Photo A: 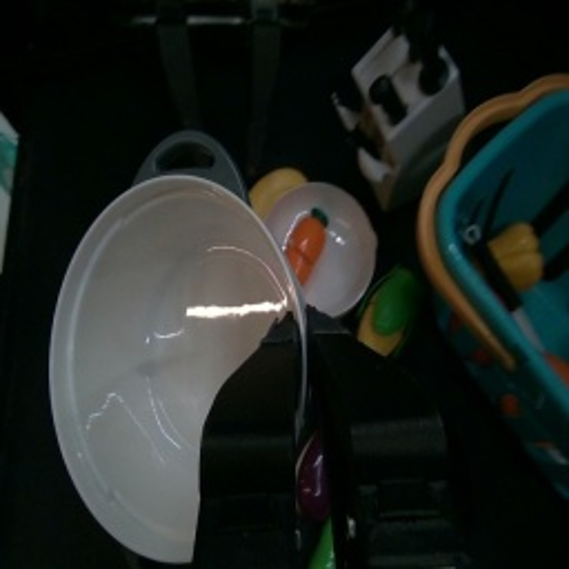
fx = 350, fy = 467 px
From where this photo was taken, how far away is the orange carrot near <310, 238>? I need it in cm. 35.6
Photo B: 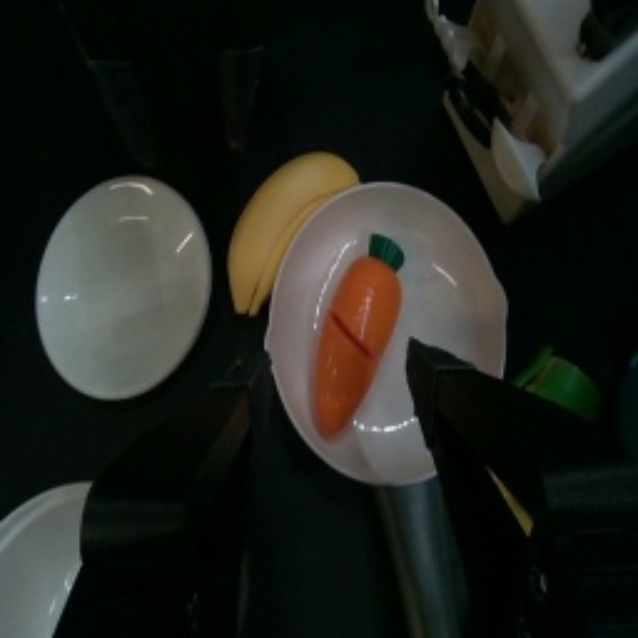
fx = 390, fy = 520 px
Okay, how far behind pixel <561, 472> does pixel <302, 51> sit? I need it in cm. 19.6
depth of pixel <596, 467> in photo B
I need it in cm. 7.3
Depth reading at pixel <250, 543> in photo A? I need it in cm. 6.5
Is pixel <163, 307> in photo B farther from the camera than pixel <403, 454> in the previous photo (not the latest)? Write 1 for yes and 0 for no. 1
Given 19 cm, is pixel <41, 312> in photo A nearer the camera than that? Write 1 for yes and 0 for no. 0
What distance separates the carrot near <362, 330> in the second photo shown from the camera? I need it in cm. 19.5
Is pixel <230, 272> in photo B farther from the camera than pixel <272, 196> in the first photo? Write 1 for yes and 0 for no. 0
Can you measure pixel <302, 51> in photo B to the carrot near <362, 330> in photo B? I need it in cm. 16.3
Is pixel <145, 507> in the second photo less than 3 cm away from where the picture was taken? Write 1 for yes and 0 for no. 0
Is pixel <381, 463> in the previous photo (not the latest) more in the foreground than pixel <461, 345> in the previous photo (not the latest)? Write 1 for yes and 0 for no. 1
